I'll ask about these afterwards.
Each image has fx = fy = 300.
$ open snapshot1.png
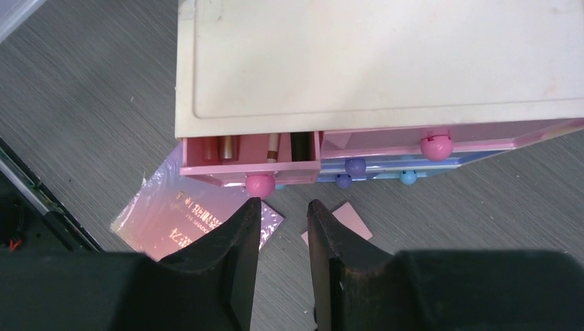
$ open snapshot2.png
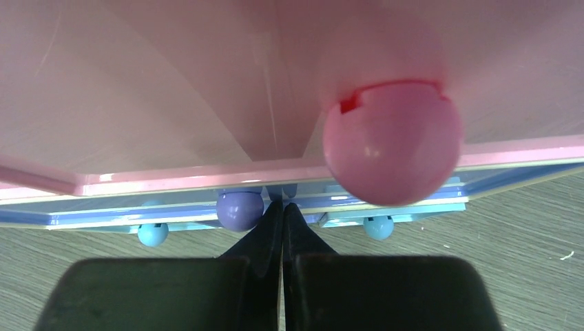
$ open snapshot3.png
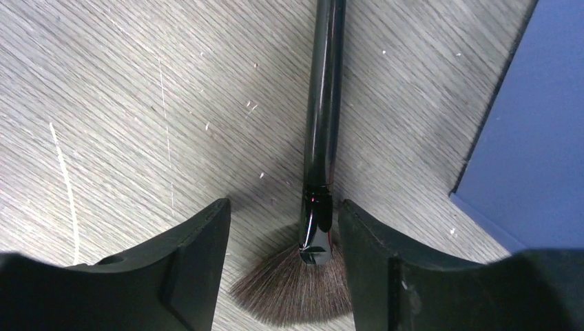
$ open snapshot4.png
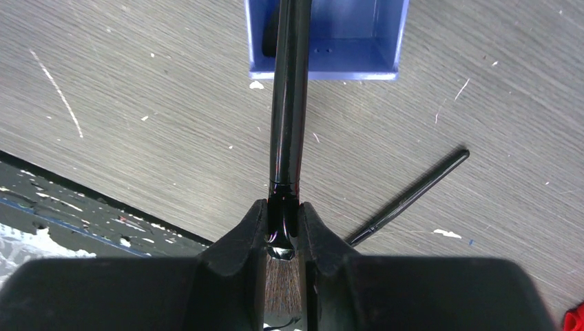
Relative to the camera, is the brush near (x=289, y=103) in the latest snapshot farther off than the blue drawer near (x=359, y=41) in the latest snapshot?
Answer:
No.
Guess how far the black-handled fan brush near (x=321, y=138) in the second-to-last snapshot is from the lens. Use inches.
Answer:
5.1
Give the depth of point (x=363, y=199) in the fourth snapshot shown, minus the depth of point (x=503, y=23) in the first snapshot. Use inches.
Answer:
4.9
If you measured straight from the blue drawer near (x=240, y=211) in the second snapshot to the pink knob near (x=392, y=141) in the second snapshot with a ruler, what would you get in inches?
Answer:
3.3
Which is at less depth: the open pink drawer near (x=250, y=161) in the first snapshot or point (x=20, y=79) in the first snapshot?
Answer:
open pink drawer near (x=250, y=161) in the first snapshot
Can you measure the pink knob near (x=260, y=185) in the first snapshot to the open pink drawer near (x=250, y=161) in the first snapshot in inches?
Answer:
0.6
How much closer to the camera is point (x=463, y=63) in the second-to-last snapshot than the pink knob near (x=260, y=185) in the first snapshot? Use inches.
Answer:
1.8
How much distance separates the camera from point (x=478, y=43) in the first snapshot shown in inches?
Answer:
6.2
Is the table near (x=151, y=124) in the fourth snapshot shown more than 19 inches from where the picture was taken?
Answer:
No.
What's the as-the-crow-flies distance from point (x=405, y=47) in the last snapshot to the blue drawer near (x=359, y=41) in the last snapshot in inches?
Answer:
1.4
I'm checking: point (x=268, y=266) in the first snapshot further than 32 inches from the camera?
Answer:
No.
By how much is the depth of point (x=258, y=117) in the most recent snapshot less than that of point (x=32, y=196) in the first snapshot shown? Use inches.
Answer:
6.2
